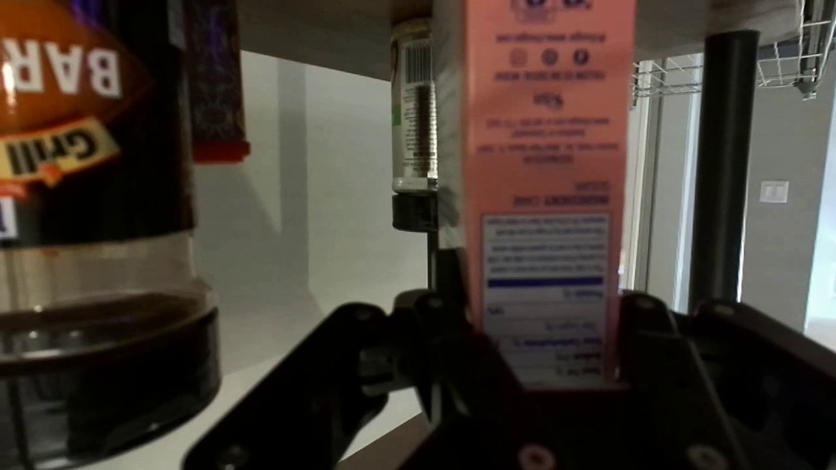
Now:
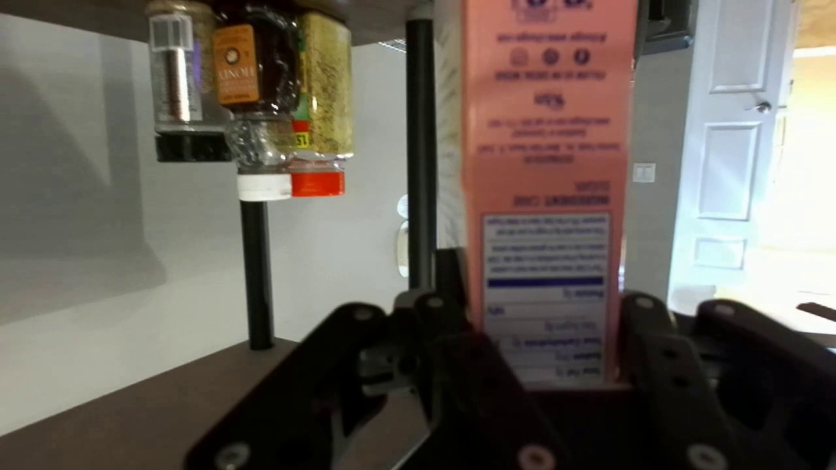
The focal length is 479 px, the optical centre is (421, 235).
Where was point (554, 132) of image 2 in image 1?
moved
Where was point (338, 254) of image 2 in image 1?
hidden
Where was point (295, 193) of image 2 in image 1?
hidden
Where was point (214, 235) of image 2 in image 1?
[371, 281]
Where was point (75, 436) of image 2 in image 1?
out of view
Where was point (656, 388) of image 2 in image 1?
on the gripper
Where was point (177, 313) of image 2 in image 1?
hidden
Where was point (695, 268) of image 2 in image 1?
[833, 300]
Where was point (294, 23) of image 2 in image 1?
hidden
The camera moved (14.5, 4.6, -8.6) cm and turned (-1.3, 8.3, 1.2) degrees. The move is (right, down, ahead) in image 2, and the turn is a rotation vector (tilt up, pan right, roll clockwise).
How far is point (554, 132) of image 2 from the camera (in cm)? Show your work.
In image 1: it moved, so can't triangulate
Depth ≈ 11.1 cm
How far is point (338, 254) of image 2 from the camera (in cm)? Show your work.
In image 1: hidden, so can't triangulate
Depth ≈ 91.8 cm
